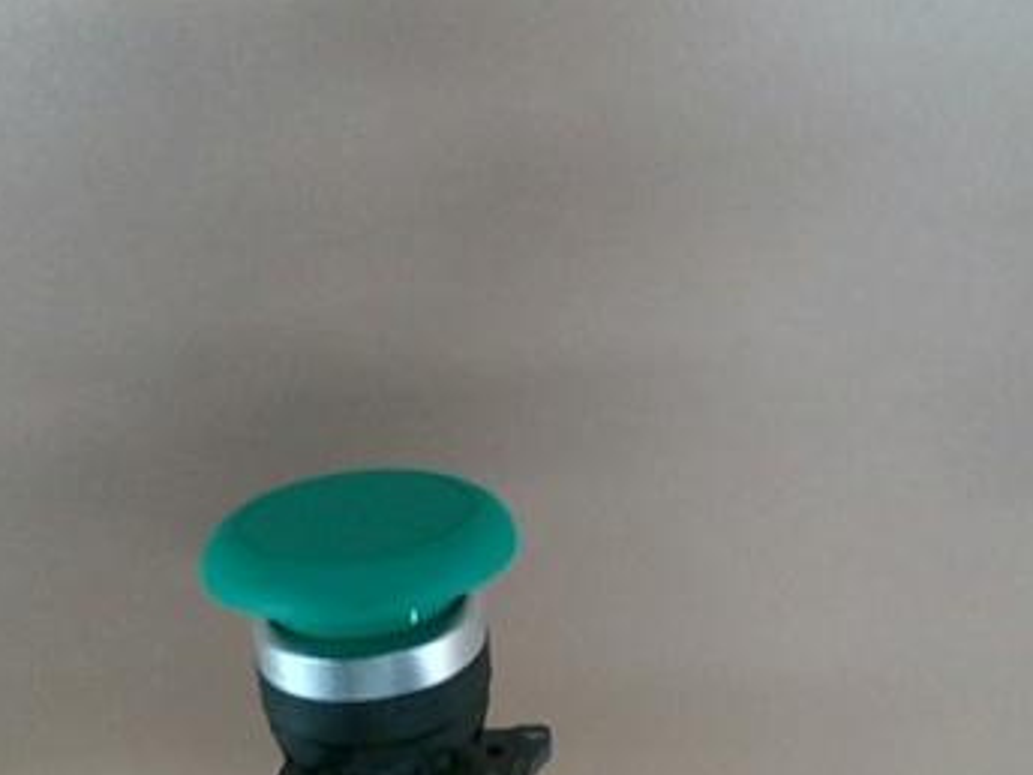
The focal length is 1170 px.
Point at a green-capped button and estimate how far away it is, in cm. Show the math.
Position in the image: (352, 554)
Endpoints: (206, 580), (514, 529)
Size in pixels = sqrt((514 - 206)**2 + (580 - 529)**2) = 312 px
Physical size ~ 3.8 cm
Distance = focal length * physical size / size in pixels = 1170 * 3.8 / 312 = 14.2 cm
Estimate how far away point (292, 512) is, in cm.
15.0
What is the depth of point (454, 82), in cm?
30.2
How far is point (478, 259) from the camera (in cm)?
31.9
